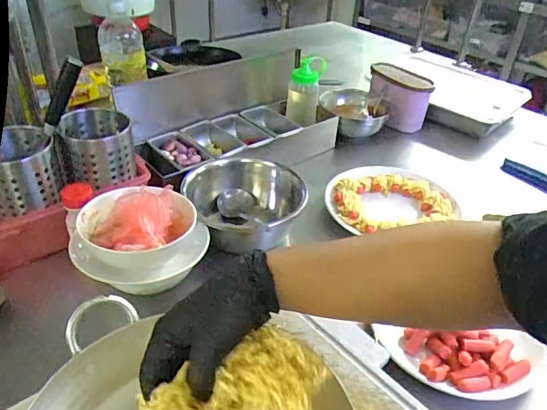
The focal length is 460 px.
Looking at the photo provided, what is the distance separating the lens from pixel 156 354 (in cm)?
36.5

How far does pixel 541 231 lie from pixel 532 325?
0.250 feet

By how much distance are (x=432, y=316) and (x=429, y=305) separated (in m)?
0.011

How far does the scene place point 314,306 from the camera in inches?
15.35

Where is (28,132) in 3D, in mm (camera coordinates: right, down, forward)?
(-420, -124, 785)

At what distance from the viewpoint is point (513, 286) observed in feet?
1.174

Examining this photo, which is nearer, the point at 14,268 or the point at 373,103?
the point at 14,268

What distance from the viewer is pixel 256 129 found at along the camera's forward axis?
3.495ft

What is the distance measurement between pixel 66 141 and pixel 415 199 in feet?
2.143

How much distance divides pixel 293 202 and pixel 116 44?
1.663 ft

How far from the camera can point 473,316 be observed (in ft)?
1.245

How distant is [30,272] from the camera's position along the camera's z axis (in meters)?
0.756

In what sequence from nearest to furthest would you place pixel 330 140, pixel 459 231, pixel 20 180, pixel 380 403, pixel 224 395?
pixel 224 395, pixel 459 231, pixel 380 403, pixel 20 180, pixel 330 140

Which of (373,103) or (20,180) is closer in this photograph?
(20,180)

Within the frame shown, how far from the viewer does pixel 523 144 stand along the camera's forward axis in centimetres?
126.0

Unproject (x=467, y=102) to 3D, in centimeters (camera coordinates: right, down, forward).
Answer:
(50.3, -26.5, 119.0)

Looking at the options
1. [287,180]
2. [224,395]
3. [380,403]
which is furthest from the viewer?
[287,180]

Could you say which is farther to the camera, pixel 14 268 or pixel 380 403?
pixel 14 268

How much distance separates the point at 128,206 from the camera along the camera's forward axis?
660 millimetres

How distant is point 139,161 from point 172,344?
551 mm

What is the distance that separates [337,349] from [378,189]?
44.3 centimetres

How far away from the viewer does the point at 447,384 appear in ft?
1.883

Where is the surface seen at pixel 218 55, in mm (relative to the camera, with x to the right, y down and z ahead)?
(-216, -587, 1797)
